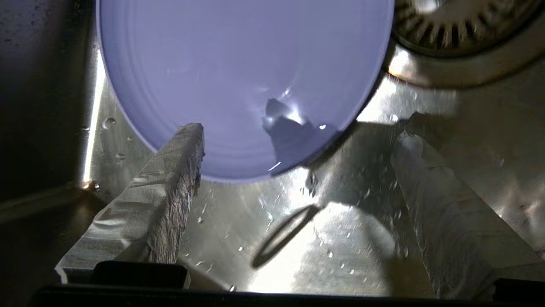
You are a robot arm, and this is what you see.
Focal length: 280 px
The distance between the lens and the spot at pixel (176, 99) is 23 cm.
